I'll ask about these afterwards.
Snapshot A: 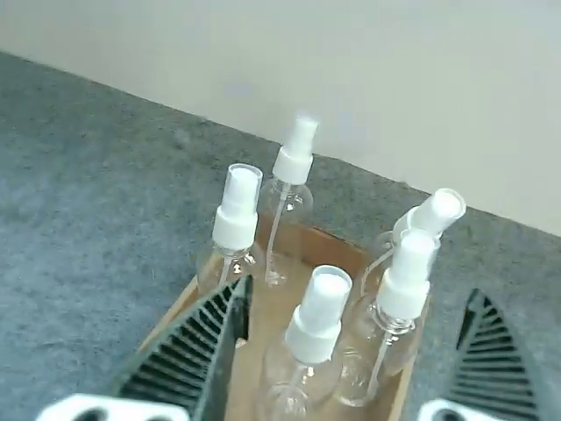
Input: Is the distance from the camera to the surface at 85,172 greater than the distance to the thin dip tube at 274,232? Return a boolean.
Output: true
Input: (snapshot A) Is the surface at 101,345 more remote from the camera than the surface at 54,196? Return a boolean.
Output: false
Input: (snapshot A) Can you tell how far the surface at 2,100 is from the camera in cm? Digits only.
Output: 43.8
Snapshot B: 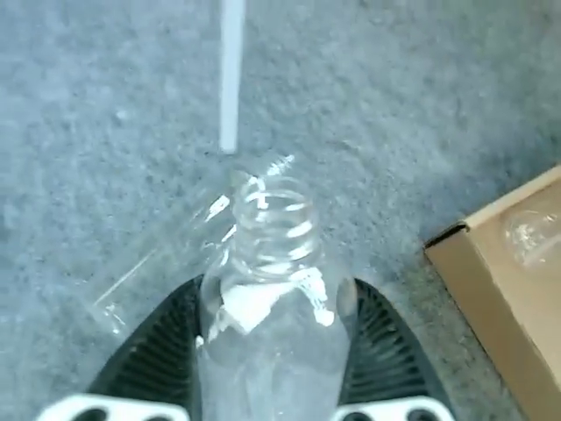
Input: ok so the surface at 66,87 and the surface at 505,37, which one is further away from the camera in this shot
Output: surface at 505,37
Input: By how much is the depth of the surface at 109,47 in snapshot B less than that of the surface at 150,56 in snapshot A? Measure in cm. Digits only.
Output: 20.9
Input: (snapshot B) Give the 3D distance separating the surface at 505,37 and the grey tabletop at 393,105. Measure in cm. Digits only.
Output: 11.4
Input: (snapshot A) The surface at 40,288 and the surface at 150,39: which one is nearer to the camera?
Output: surface at 40,288
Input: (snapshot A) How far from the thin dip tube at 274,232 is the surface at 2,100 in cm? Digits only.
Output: 37.1
